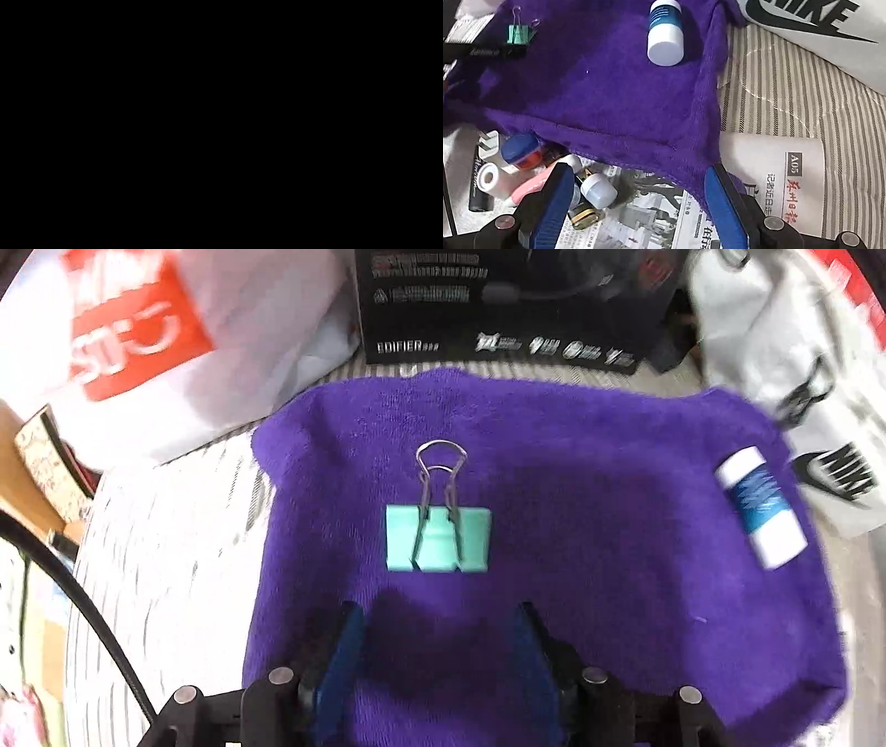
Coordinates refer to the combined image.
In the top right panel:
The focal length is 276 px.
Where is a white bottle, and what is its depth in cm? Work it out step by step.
Pixel: (665, 32)
Edges: (648, 32), (683, 32)
Size in the image = 683 − 648 = 35 px
True size ≈ 3.4 cm
Distance from the camera = focal length × true size / size in the image = 276 × 3.4 / 35 = 26.8 cm
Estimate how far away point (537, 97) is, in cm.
29.5
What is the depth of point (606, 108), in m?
0.266
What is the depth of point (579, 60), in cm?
31.4
